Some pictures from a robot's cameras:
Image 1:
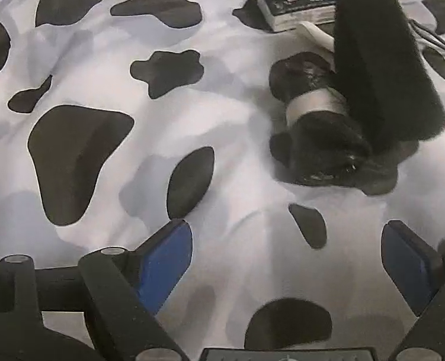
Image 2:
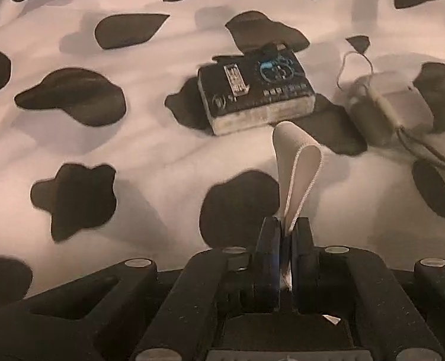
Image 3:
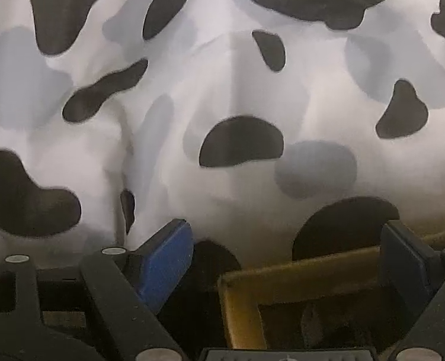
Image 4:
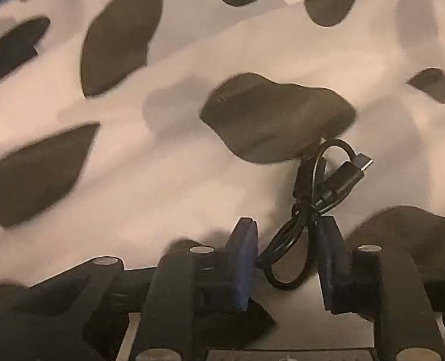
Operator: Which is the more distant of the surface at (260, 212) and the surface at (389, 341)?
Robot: The surface at (260, 212)
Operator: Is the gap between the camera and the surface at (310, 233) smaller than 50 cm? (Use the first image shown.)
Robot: Yes
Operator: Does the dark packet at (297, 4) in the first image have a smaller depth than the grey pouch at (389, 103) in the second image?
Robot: No
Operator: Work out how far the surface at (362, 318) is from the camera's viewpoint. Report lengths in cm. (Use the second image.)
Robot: Approximately 7.7 cm
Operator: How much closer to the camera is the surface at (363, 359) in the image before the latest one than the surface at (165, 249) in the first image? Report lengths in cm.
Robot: 6.3 cm
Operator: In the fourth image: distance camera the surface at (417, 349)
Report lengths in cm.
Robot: Approximately 6.2 cm
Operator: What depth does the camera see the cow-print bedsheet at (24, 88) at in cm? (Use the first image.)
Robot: Approximately 34.6 cm
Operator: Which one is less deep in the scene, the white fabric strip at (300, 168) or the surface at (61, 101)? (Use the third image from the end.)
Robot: The white fabric strip at (300, 168)
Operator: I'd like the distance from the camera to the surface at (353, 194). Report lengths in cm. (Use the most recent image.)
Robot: Approximately 17.5 cm
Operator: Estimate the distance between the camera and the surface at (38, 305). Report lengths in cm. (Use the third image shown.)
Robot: Approximately 7.9 cm
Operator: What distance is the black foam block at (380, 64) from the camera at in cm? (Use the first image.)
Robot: Approximately 26.0 cm
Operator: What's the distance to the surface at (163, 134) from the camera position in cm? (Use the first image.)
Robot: Approximately 30.3 cm
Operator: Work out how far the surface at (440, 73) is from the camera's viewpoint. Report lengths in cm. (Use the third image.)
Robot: Approximately 26.0 cm
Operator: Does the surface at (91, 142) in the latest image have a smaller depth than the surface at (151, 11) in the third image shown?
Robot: Yes
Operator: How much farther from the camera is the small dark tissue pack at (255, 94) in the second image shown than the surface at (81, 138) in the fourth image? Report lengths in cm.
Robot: 8.6 cm
